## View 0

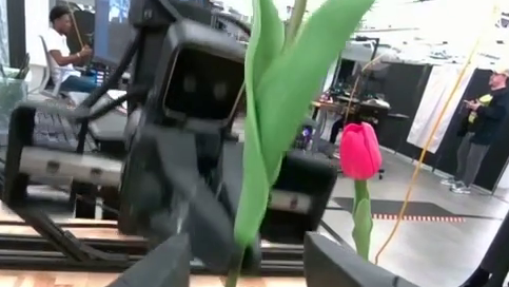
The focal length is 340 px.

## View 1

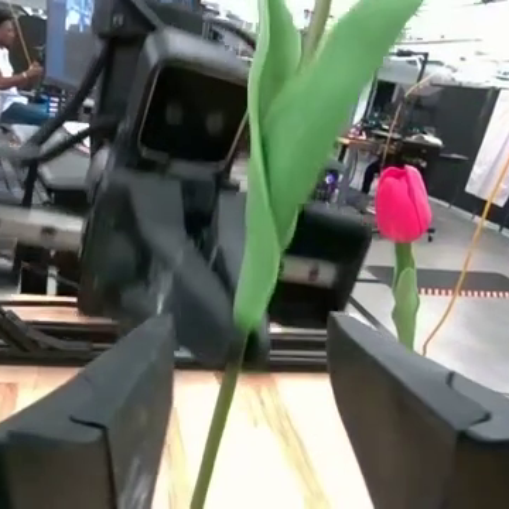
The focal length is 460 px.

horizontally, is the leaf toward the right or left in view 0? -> Right.
